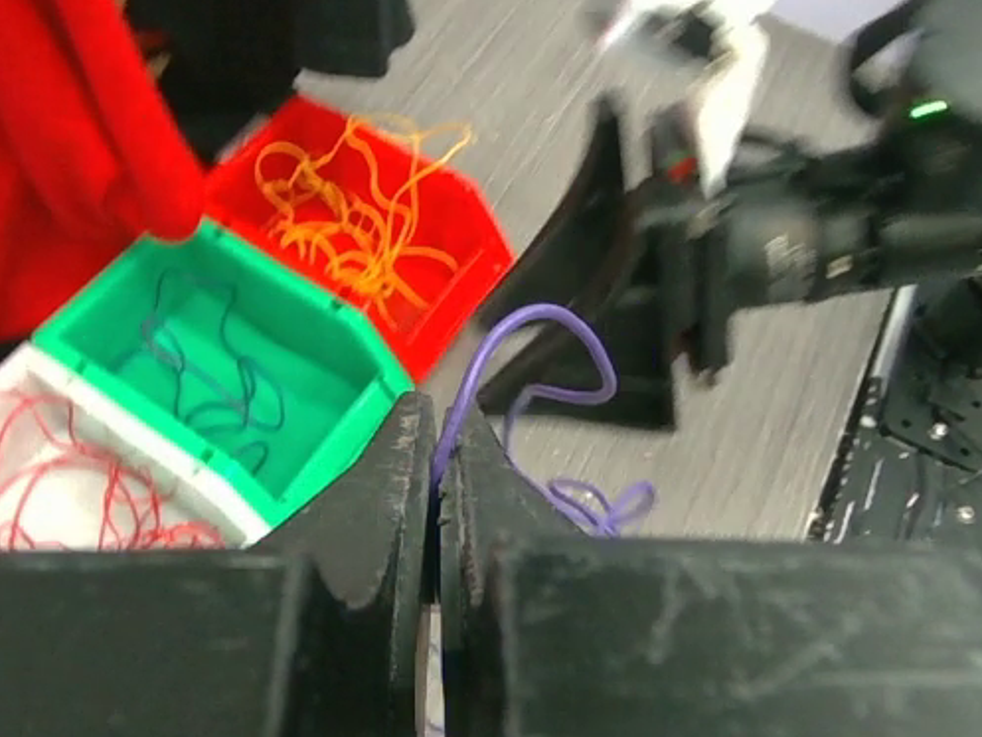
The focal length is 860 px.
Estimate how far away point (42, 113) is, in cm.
37.2
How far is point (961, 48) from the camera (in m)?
0.25
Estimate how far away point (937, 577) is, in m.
0.03
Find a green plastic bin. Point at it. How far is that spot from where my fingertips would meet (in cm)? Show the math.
Where the fingertips would meet: at (431, 412), depth ≈ 14.9 cm
Green plastic bin: at (228, 352), depth ≈ 55.4 cm
Forward = object depth − fingertip depth = 55.4 − 14.9 = 40.5 cm
Right of the fingertips ≈ -13.9 cm
Down from the fingertips ≈ 1.0 cm
Total distance = √(forward² + right² + down²) = √(40.5² + (-13.9)² + 1.0²) = 42.8 cm
